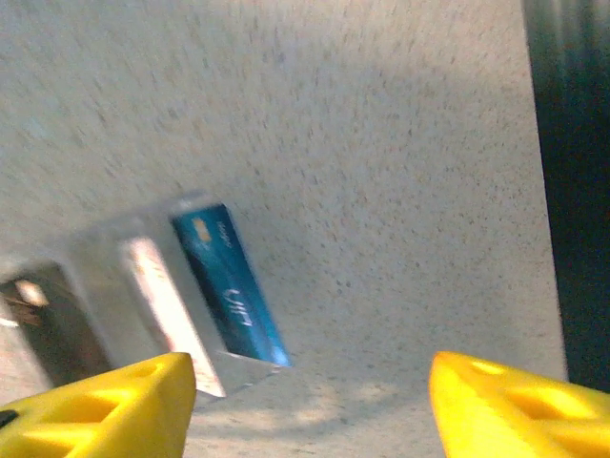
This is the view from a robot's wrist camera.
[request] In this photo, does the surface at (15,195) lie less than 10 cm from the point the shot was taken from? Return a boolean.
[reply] false
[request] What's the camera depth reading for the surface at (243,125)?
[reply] 24.6 cm
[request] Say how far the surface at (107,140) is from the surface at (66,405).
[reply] 18.2 cm
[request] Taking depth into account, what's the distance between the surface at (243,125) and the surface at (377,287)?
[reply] 16.1 cm
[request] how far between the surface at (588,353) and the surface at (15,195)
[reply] 52.6 cm
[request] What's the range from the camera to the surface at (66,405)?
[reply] 6.8 cm
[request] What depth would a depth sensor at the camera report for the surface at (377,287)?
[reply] 30.0 cm
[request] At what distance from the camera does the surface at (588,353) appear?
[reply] 40.0 cm
